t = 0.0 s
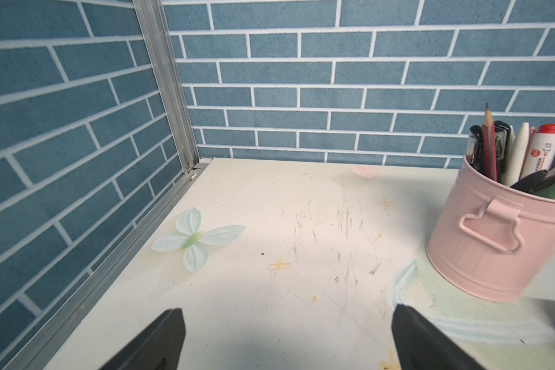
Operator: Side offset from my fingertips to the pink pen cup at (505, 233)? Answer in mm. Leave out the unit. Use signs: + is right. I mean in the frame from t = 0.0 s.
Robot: +181
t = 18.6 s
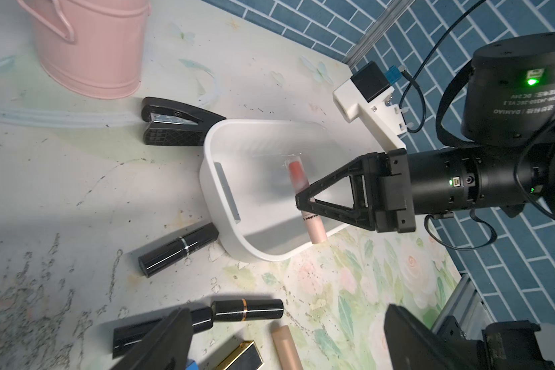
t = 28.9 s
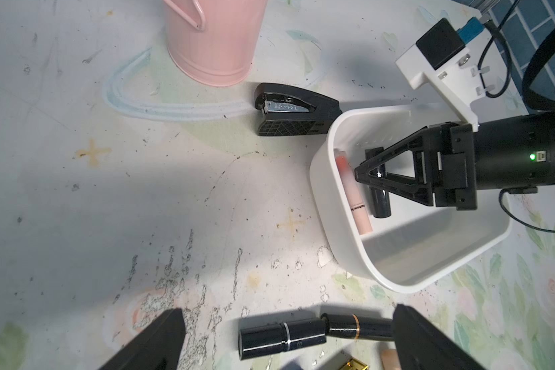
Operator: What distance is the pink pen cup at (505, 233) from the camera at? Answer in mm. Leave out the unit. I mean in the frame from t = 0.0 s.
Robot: 185
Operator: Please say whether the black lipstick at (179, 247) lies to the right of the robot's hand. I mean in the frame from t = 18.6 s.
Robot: nope
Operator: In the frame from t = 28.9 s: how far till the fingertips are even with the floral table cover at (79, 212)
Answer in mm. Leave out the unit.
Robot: 86
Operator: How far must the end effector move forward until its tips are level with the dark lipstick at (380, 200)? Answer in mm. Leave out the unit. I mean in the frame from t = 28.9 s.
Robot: 164
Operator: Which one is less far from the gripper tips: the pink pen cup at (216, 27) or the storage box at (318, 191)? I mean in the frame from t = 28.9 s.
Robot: storage box
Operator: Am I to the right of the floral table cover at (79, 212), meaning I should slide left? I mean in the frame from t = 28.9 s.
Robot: yep
